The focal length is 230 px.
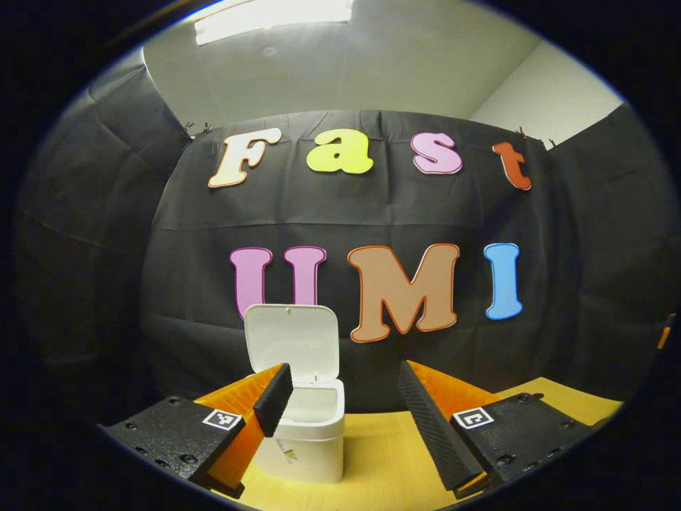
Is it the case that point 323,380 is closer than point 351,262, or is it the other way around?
point 323,380

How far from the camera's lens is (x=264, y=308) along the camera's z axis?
37.9cm

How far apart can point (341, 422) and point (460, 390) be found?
0.26 metres

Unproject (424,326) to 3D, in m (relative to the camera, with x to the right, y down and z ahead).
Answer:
(0.238, 0.228, 0.577)

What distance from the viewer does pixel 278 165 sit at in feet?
2.33

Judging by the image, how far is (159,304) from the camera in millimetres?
590

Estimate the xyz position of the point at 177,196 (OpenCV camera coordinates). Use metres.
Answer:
(-0.657, -0.268, 0.701)

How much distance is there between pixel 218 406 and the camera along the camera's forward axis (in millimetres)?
71

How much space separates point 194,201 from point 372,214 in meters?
0.65

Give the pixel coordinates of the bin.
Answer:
(308, 433)

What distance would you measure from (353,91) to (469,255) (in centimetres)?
177.6

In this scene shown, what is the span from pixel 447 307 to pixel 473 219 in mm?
320

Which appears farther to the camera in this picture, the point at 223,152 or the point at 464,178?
the point at 223,152

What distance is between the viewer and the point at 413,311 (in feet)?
1.90

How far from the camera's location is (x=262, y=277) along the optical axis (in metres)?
0.62

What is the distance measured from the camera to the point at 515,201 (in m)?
0.59

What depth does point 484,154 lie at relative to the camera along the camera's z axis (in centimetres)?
63.0
